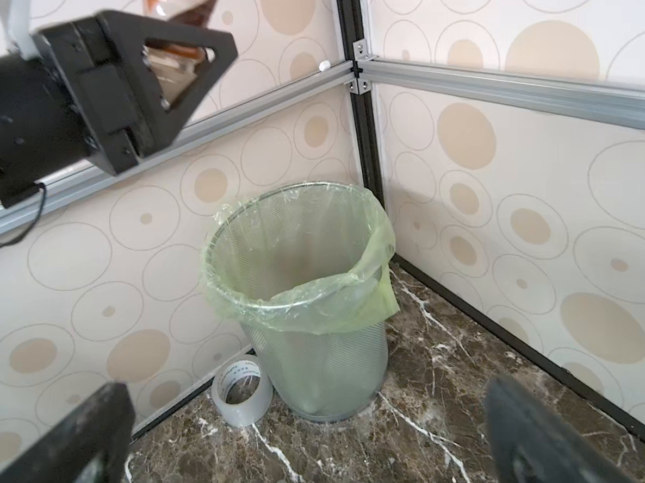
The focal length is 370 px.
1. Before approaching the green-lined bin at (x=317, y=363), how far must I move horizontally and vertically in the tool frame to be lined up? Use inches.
right: 0.7; down: 13.4
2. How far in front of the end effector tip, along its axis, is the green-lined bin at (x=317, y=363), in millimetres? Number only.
287
